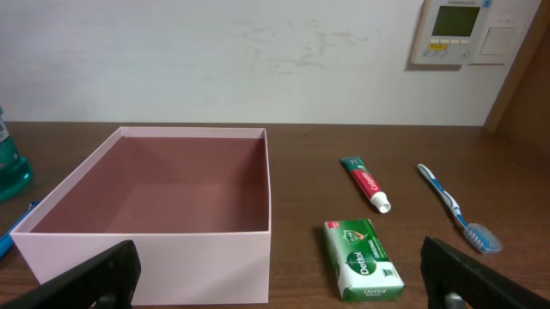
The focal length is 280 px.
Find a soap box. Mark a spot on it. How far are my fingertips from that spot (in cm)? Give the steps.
Where the fingertips would meet: at (271, 255), depth ~ 9.5 cm
Soap box: at (369, 279), depth ~ 25.2 cm
Forward = object depth - fingertip depth = 25.2 - 9.5 = 15.7 cm
Right of the fingertips ~ 8.9 cm
Down from the fingertips ~ 8.0 cm
Straight-line distance = sqrt(forward**2 + right**2 + down**2) = sqrt(15.7**2 + 8.9**2 + 8.0**2) = 19.7 cm
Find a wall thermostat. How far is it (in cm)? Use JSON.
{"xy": [453, 17], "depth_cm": 54.9}
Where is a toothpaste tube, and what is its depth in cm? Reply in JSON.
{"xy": [354, 164], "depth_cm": 45.9}
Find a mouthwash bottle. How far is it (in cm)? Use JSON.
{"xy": [15, 171], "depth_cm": 39.1}
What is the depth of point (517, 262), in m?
0.309
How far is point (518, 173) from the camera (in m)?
0.480
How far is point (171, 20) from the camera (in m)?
0.517
